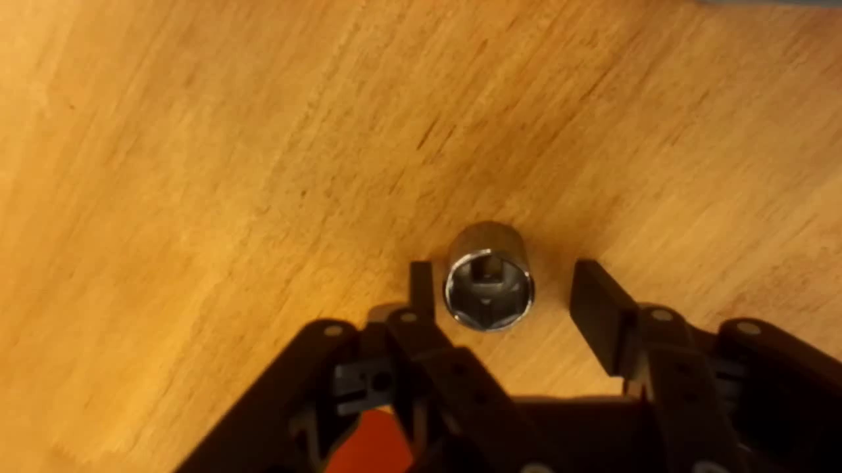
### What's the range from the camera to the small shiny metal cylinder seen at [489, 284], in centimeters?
roughly 15.7 cm

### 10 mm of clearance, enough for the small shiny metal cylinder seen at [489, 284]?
no

